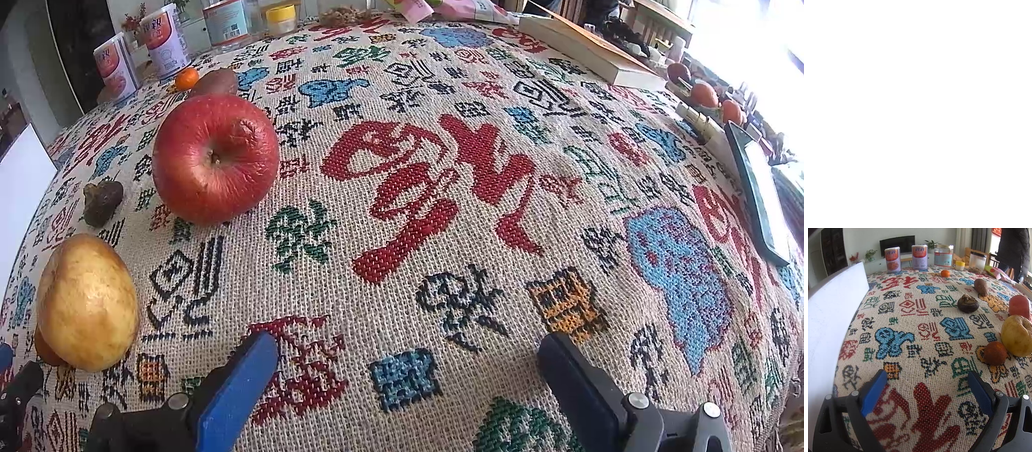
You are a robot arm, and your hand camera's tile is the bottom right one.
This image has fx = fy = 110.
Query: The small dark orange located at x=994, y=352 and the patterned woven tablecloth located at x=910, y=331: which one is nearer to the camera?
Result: The small dark orange
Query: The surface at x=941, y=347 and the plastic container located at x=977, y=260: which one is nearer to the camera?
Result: The surface at x=941, y=347
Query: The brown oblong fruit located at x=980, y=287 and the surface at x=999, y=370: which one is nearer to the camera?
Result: The surface at x=999, y=370
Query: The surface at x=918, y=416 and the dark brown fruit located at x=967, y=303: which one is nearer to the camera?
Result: The surface at x=918, y=416
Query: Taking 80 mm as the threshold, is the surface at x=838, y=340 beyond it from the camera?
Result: Yes
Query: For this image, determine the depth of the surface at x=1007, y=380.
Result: 0.097 m
